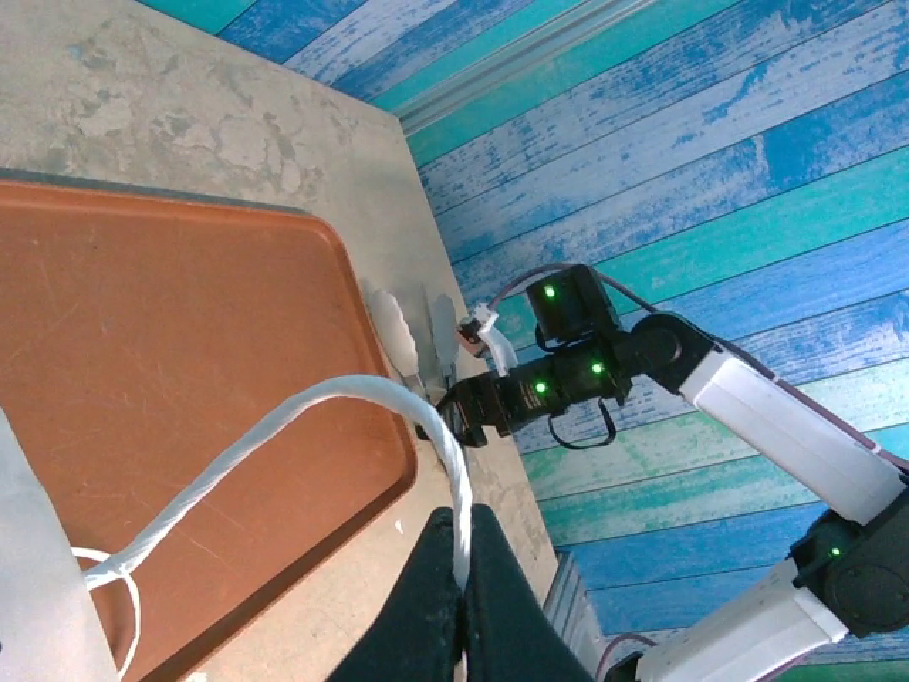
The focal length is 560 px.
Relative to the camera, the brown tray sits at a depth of 32.9 centimetres.
